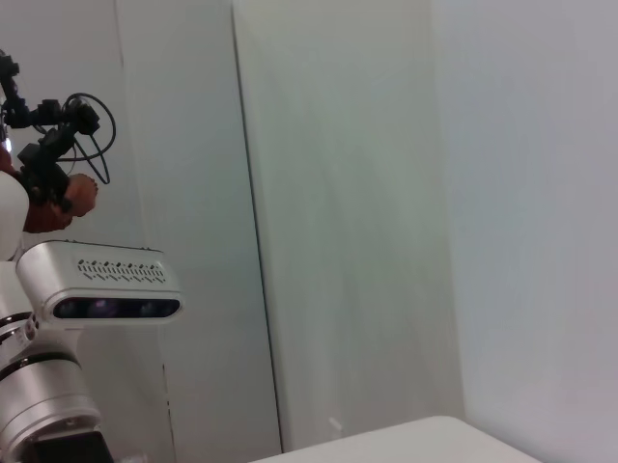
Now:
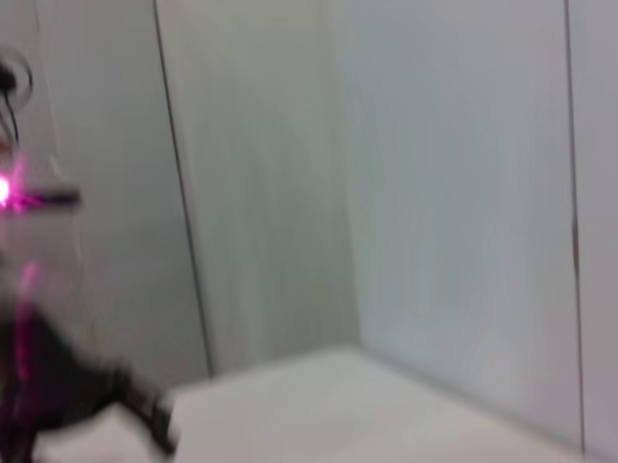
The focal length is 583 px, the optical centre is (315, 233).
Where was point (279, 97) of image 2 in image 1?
[361, 117]
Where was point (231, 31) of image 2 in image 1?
[310, 51]
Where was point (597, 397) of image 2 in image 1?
out of view
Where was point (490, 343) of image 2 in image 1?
out of view
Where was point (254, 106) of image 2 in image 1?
[334, 127]
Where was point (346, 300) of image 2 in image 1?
[436, 335]
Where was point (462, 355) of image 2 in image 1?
[601, 412]
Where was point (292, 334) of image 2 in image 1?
[372, 368]
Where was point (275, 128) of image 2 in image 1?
[357, 149]
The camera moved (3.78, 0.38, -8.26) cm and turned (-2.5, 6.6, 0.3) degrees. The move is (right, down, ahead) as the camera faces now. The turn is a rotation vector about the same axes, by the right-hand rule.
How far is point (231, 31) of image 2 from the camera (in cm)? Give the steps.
In image 1: (310, 51)
Lens distortion: small
With the camera's turn undone = (310, 51) rotated by (2.5, -6.6, -0.3) degrees = (241, 21)
Disparity in x = 241 - 231 = 10 px
Pixels from centre = 241 - 315 = -74 px
Depth = (focal length · move right - pixels from centre · move ahead) / disparity = (583 · 3.78 - (-74) · (-8.26)) / 10 = (2203.74 - 611.24) / 10 = 1592.5 / 10 = 159.2 cm
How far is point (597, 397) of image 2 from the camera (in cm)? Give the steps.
In image 1: out of view, so can't triangulate
Estimated depth ≈ 53.2 cm
